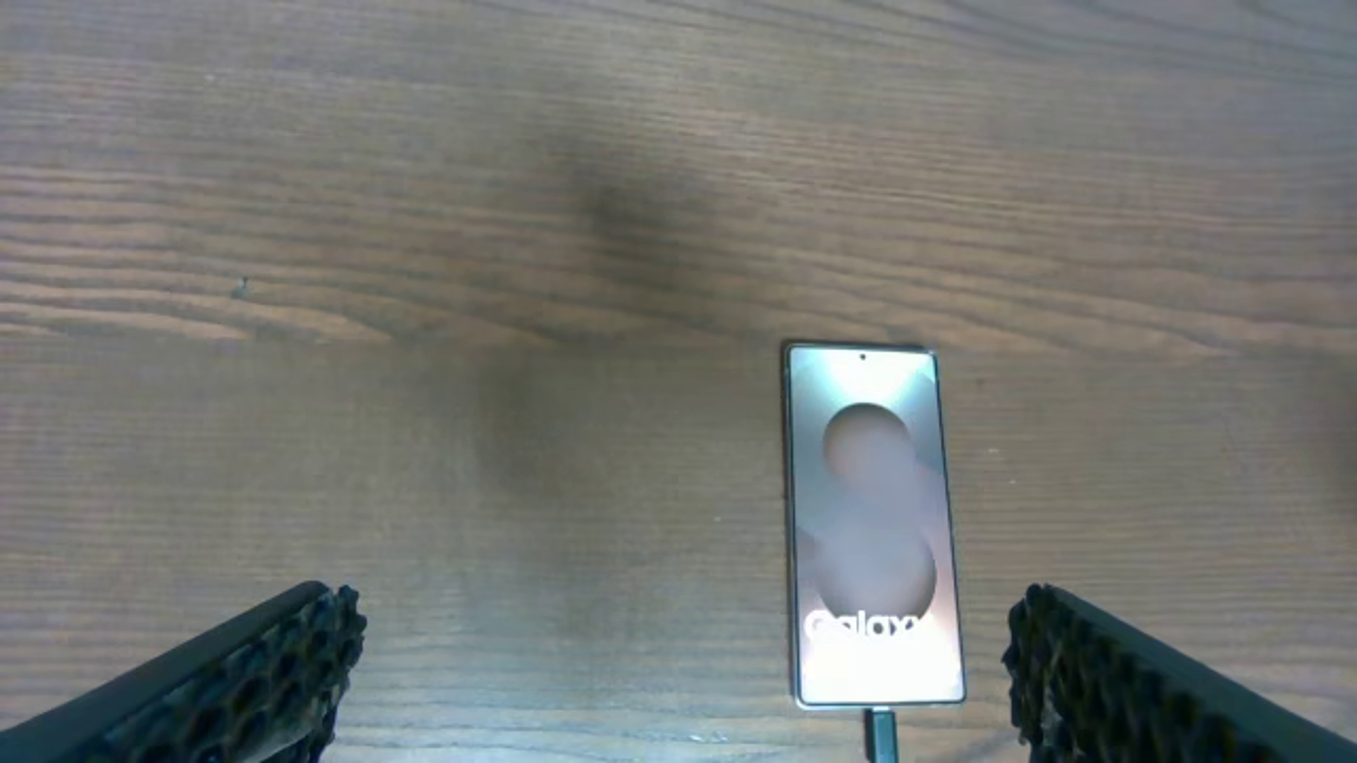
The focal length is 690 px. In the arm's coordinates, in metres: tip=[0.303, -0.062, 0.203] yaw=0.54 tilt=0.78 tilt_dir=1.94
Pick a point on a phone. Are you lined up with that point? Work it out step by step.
Phone: at (870, 520)
Where the gripper would land, going straight down: (598, 611)
Error right in the image ≈ 0.121 m
Error up in the image ≈ 0.041 m
Image right, in the arm's axes = (cos(yaw), sin(yaw)) = (cos(0.54), sin(0.54)) = (0.858, 0.514)
Image up, in the arm's axes = (-sin(yaw), cos(yaw)) = (-0.514, 0.858)
Move = error right × image right + error up × image up = 0.121 × (0.858, 0.514) + 0.041 × (-0.514, 0.858) = (0.083, 0.097) m
Target = tip + move = (0.303, -0.062) + (0.083, 0.097) = (0.386, 0.035) m
Length of the move = √(0.083² + 0.097²) = 0.128 m
Lined up (within 0.02 m)? 0.128 ≥ 0.02, so no
